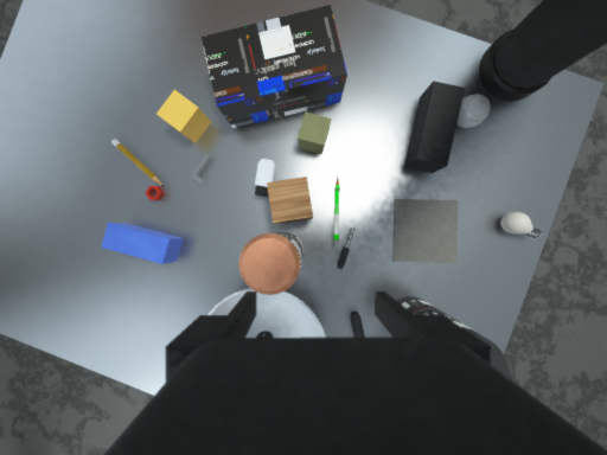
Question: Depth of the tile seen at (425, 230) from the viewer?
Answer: I'd estimate 31.7 cm.

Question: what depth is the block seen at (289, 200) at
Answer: About 27.4 cm.

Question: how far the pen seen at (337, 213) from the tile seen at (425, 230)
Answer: Somewhere around 12.6 cm.

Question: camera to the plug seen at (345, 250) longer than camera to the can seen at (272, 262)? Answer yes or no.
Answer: yes

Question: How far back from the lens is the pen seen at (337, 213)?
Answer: 31.5 cm or so.

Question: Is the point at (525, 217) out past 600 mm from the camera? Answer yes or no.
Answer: no

